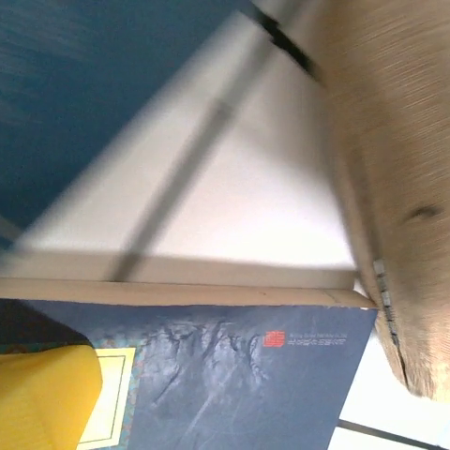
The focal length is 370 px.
Input: fingers -> the pencil case at pixel (442,169): lateral, vertical, depth?
Output: 0.042 meters to the right; 0.044 meters up; 0.022 meters forward
Input: fingers -> the navy book at pixel (224,375): lateral, vertical, depth?
Output: 0.015 meters to the left; 0.018 meters down; 0.012 meters forward
